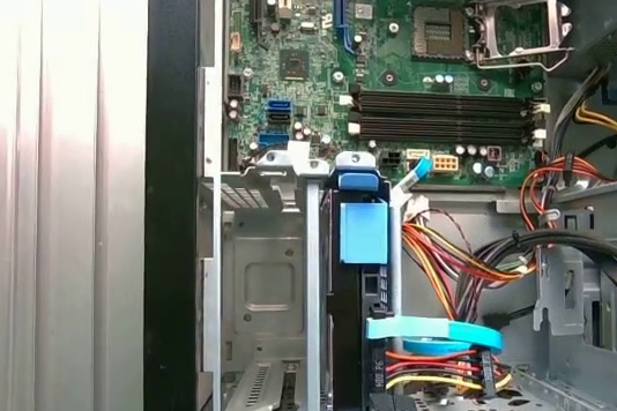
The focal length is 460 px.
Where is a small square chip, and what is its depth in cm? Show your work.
Location: (294, 60)
Opposite edges: (294, 50), (294, 80)
Apparent size = 80 − 50 = 30 px
Real size ≈ 2.3 cm
Depth = focal length × real size ÷ apparent size = 460 × 2.3 ÷ 30 = 35.3 cm
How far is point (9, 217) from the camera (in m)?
0.326
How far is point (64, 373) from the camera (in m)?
0.327
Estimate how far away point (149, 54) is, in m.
0.172
